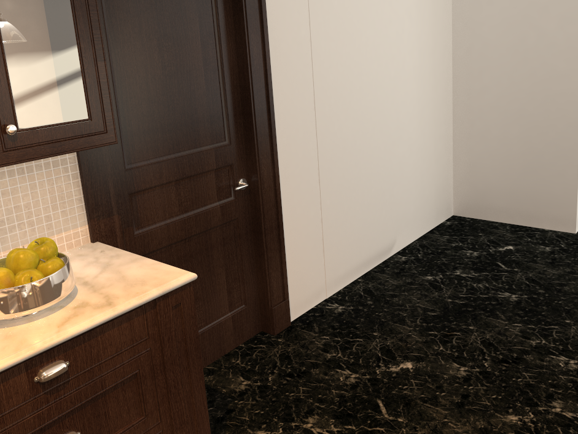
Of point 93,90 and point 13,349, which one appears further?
point 93,90

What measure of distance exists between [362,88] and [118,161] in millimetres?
1855

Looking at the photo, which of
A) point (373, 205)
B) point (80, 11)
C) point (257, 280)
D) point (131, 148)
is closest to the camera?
point (80, 11)

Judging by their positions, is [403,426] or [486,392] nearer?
[403,426]

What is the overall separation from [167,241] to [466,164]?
10.2 feet

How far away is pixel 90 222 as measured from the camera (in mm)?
2209

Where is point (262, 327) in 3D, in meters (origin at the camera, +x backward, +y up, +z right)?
(-3.28, -0.65, -0.16)

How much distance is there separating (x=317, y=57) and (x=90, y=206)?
1668 mm

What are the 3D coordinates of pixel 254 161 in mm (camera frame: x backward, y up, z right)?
(-2936, 302, -187)

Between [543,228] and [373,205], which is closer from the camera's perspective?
[373,205]

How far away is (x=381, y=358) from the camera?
293 cm

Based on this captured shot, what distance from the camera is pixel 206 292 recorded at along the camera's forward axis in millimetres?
2919

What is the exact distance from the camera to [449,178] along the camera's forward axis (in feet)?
16.0

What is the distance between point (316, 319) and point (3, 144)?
7.20 feet

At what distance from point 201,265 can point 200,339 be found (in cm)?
39

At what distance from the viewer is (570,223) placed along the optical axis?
439cm

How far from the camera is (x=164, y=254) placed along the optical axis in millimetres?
2666

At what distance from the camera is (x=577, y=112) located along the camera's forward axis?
4102mm

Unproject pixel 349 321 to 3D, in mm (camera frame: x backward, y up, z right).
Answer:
(-3319, -624, 361)

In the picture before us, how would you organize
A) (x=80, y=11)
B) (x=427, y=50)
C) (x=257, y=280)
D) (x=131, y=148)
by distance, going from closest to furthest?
(x=80, y=11), (x=131, y=148), (x=257, y=280), (x=427, y=50)

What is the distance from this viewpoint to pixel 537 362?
2.79 m

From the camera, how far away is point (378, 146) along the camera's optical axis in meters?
3.86

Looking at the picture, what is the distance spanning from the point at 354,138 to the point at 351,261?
2.81ft
